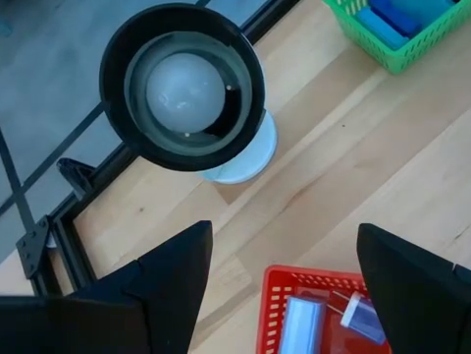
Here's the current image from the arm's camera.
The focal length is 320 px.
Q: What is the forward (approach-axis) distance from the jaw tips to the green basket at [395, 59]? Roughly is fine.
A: around 9 inches
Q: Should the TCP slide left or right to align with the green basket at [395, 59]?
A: right
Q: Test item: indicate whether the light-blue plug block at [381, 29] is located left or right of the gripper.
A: right
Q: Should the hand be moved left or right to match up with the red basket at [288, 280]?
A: right
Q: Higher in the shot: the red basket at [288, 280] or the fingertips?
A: the fingertips
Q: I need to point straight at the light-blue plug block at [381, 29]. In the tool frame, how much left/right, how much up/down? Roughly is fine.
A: right: 4 inches / up: 4 inches
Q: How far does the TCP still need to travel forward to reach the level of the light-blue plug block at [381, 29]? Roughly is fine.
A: around 10 inches
